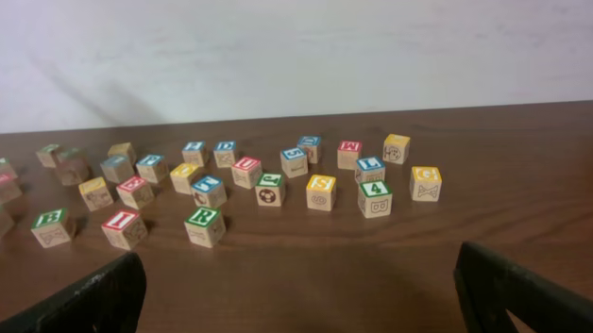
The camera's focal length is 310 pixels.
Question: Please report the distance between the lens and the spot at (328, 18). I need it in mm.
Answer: Roughly 521 mm.

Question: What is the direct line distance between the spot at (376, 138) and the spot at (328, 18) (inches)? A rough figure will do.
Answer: Around 9 in.

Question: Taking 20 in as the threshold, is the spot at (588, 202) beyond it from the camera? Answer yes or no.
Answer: no

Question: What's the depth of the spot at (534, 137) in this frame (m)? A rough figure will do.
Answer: I'd estimate 0.48 m.

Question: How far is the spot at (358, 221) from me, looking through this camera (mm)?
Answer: It's 349 mm away.

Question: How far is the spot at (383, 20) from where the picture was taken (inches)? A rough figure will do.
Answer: The spot at (383, 20) sits about 20 in away.

